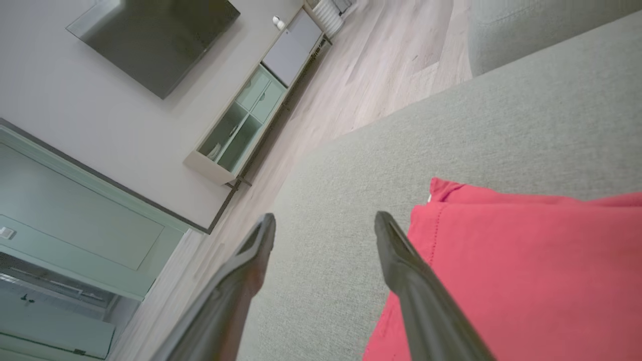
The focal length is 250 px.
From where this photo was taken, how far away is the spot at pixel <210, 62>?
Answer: 222 cm
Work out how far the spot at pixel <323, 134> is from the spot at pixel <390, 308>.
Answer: 144 cm
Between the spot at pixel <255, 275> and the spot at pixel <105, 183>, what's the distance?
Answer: 235 cm
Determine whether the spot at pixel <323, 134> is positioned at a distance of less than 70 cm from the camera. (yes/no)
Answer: no
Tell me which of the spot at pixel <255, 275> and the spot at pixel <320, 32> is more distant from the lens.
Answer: the spot at pixel <320, 32>
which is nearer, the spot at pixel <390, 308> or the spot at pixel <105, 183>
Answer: the spot at pixel <390, 308>
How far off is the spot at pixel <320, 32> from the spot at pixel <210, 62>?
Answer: 124 cm
